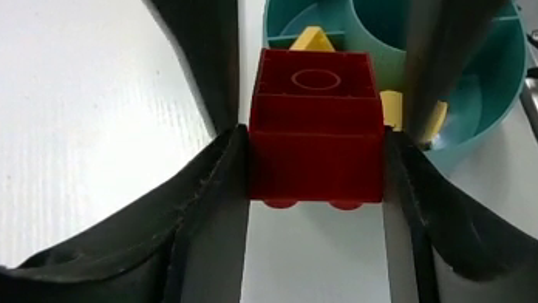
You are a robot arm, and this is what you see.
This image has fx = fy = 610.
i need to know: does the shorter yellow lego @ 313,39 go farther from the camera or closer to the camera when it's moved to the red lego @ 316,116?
closer
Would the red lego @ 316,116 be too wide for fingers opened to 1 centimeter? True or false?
true
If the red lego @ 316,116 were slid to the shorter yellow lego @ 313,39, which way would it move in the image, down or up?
up
